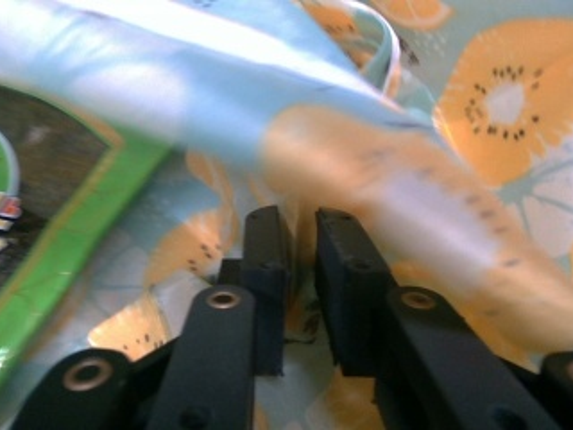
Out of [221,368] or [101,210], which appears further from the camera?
[101,210]

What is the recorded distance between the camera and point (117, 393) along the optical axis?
53mm

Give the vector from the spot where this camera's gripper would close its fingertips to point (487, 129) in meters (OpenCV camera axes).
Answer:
(0.056, -0.031, 0.004)

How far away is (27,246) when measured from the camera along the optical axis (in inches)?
3.89

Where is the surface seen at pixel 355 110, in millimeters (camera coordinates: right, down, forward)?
(16, -25, 93)

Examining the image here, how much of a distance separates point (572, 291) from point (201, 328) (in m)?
0.07

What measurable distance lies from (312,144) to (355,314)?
0.04 metres

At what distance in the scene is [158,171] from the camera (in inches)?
4.11

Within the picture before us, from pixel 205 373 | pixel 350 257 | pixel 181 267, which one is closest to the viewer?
pixel 205 373

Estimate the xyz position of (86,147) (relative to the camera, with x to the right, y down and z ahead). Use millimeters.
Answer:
(-58, -19, 109)

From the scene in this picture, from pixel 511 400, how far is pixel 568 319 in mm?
37

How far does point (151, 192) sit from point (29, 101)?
48 mm

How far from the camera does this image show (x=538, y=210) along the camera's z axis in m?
0.09

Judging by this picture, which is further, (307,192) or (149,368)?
(307,192)

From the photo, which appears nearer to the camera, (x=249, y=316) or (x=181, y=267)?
(x=249, y=316)

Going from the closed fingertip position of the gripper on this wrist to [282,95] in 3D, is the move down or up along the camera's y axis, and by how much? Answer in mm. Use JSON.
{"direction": "up", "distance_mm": 34}

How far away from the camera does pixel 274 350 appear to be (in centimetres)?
7.4

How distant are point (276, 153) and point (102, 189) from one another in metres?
0.05

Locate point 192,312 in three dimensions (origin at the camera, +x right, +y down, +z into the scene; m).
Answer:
(-0.016, 0.017, 0.065)

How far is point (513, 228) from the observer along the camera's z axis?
0.08 metres

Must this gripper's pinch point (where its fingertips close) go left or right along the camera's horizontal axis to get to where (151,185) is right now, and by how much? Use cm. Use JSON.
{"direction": "left", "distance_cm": 4.1}

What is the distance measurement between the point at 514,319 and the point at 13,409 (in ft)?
0.37

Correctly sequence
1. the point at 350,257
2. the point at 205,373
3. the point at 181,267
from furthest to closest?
1. the point at 181,267
2. the point at 350,257
3. the point at 205,373

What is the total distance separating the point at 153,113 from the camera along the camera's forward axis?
91mm

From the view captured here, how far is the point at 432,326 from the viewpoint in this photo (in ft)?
0.21

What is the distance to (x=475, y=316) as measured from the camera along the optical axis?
8.2 centimetres

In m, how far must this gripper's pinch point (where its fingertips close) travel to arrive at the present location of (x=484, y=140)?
0.06
